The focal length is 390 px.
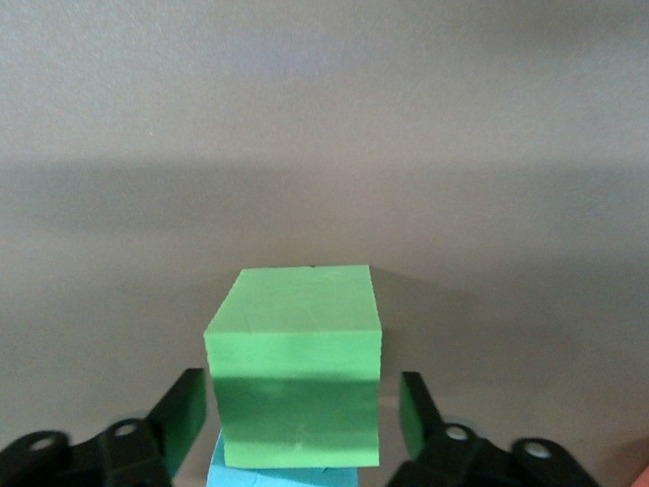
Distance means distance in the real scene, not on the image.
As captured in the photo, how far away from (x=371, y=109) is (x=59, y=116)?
13.0 centimetres

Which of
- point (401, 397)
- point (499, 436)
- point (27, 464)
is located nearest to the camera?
point (27, 464)

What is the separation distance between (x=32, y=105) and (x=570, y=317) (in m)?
0.260

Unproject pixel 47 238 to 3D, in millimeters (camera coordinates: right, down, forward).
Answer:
(-131, -4, 181)

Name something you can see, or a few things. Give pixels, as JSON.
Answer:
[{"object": "light blue block", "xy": [228, 475]}]

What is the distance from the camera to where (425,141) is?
0.163 m

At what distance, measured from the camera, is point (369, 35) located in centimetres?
15.1

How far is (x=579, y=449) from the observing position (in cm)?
21.8

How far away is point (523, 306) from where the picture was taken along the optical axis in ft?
0.620

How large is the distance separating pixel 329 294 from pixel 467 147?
0.278ft

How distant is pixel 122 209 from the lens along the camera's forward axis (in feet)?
0.577

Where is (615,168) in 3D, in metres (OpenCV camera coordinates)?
(0.123, -0.034, 0.166)

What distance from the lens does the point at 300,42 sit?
0.498 feet

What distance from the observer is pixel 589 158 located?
165mm

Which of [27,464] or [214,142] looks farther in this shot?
[214,142]

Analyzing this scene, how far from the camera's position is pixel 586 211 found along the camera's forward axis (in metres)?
0.173

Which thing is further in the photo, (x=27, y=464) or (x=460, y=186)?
(x=460, y=186)

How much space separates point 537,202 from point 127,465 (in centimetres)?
17.5
